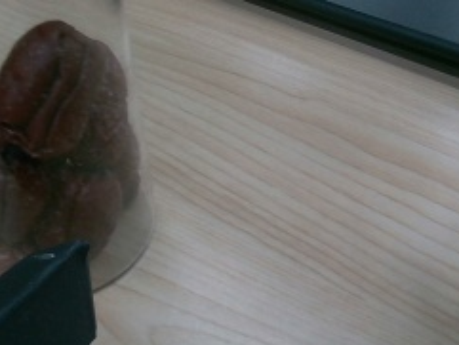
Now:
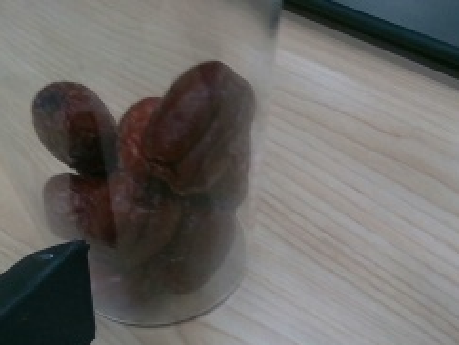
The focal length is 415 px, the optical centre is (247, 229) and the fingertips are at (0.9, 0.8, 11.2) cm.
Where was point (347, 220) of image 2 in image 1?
[249, 177]
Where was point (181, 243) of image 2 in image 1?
[62, 208]
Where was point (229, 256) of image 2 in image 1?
[123, 213]
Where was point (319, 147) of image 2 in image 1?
[225, 112]
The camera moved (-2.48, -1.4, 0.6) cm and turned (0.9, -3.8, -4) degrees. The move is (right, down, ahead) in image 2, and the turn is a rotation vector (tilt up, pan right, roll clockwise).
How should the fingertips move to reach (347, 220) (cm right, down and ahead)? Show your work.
Same point in image 1: (249, 177)
Lens distortion: small
Without the rotation = (249, 177) rotated by (-0.9, 3.8, 4) degrees = (280, 185)
Parallax in x = 280 - 347 = -67 px
Pixels from centre = 280 - 247 = 33 px
Depth = (focal length * move right - pixels from centre * move ahead) / parallax = (415 * (-2.48) - 33 * 0.6) / (-67) = (-1029.2 - 19.8) / (-67) = -1049 / (-67) = 15.7 cm
Right of the camera = (x - centre x) * depth / focal length = (347 - 247) * 15.7 / 415 = 3.8 cm
Down from the camera = (y - centre y) * depth / focal length = (220 - 229) * 15.7 / 415 = -0.3 cm
Offset = (right, down, depth) - fingertips = (3.8, -0.3, 15.7) - (0.9, 0.8, 11.2) = (2.9, -1.1, 4.5) cm
Between the fingers? no
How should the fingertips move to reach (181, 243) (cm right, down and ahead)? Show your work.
Same point in image 1: (62, 208)
Lens distortion: small
Without the rotation = (62, 208) rotated by (-0.9, 3.8, 4) degrees = (96, 203)
Parallax in x = 96 - 181 = -85 px
Pixels from centre = 96 - 247 = -151 px
Depth = (focal length * move right - pixels from centre * move ahead) / parallax = (415 * (-2.48) - (-151) * 0.6) / (-85) = (-1029.2 - (-90.6)) / (-85) = -938.6 / (-85) = 11.0 cm
Right of the camera = (x - centre x) * depth / focal length = (181 - 247) * 11.0 / 415 = -1.7 cm
Down from the camera = (y - centre y) * depth / focal length = (243 - 229) * 11.0 / 415 = 0.4 cm
Offset = (right, down, depth) - fingertips = (-1.7, 0.4, 11.0) - (0.9, 0.8, 11.2) = (-2.6, -0.4, -0.2) cm
Between the fingers? maybe
